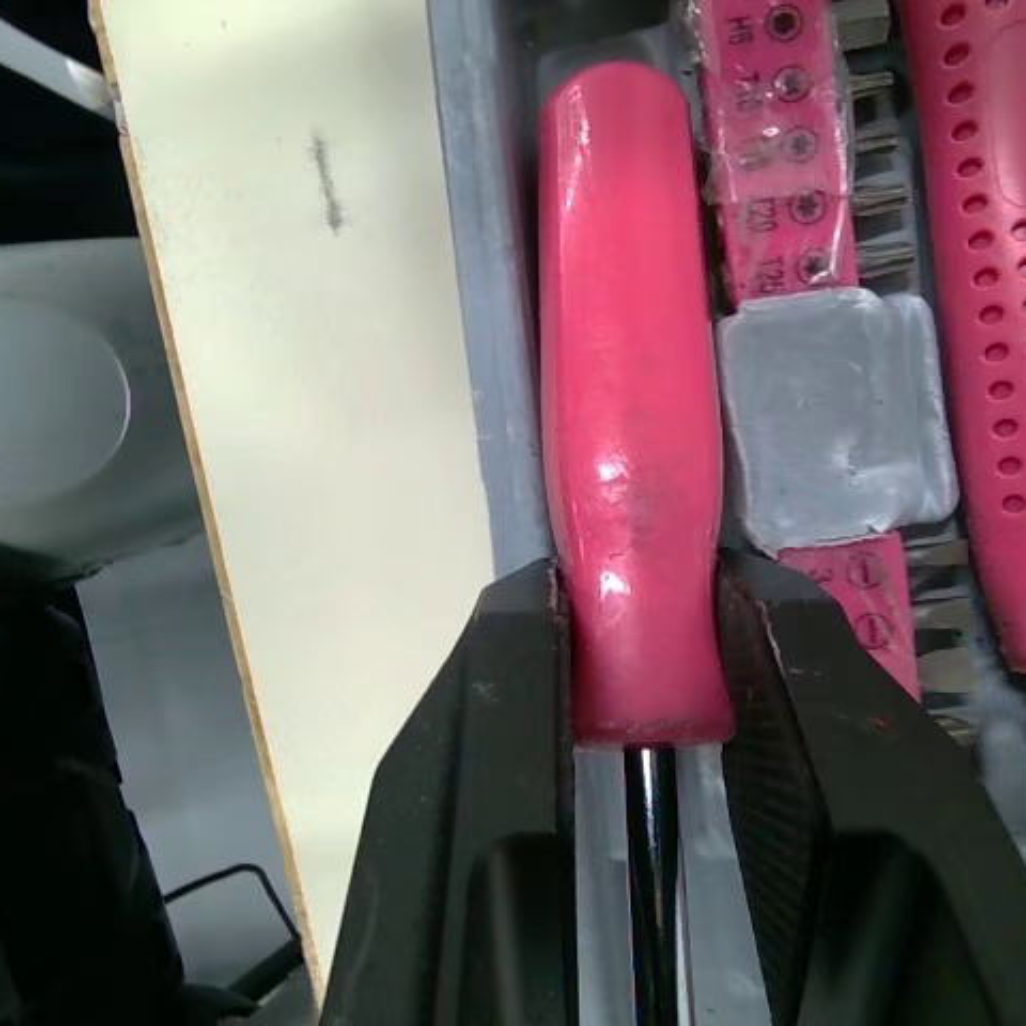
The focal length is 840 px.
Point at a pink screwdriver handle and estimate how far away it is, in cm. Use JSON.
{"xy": [625, 447], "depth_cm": 9.0}
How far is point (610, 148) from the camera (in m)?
0.097
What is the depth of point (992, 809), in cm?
6.0
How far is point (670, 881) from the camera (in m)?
0.089
